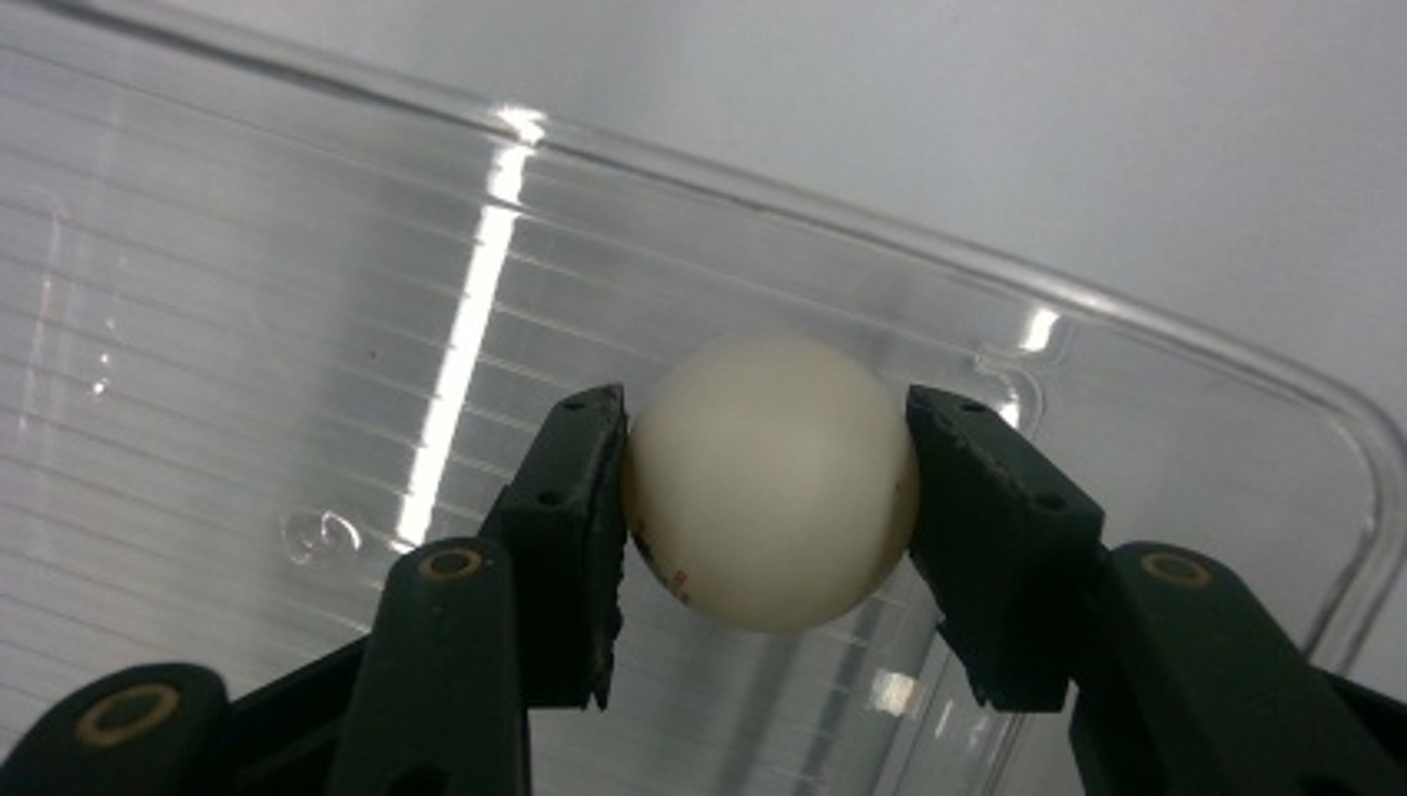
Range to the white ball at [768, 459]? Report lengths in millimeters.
79
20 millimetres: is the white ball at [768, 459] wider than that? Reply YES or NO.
YES
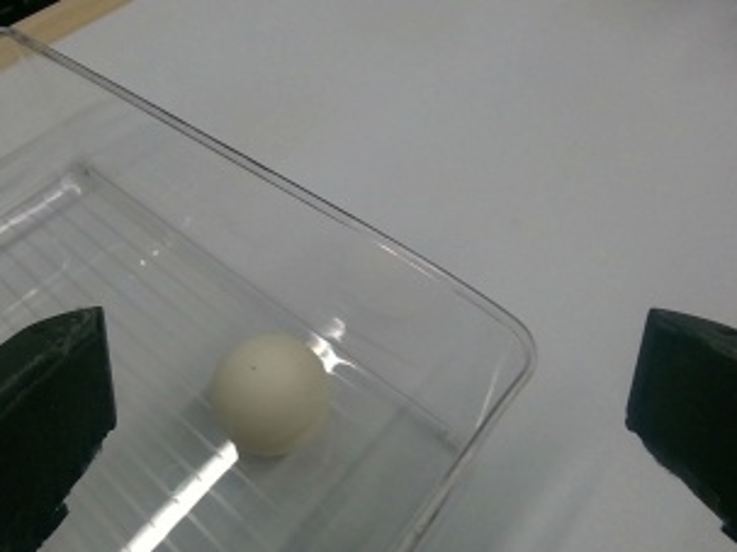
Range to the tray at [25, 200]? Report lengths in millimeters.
286
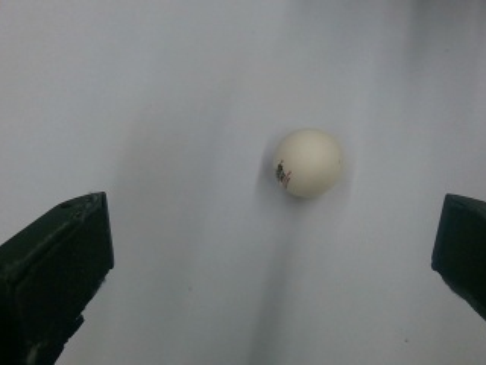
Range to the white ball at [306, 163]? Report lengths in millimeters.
182
